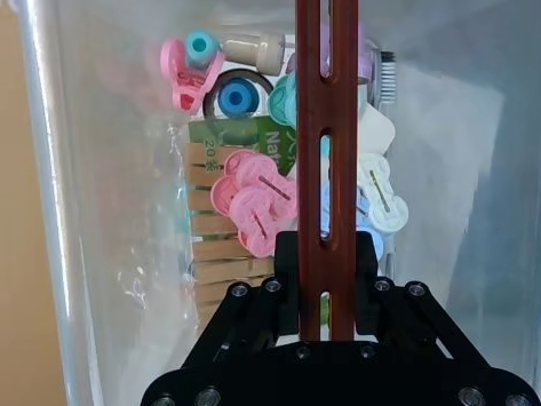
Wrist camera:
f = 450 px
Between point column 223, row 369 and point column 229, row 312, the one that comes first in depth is point column 223, row 369.
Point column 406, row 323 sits 5.5 inches from the camera.
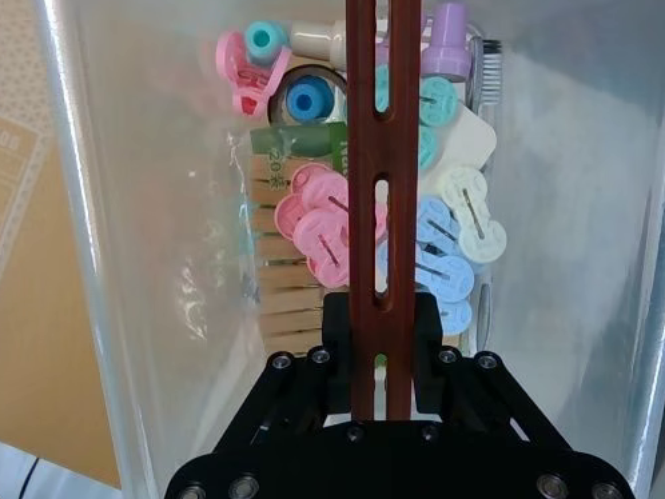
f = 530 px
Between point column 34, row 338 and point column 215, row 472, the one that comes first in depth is point column 215, row 472.
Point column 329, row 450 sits 4.6 inches from the camera.
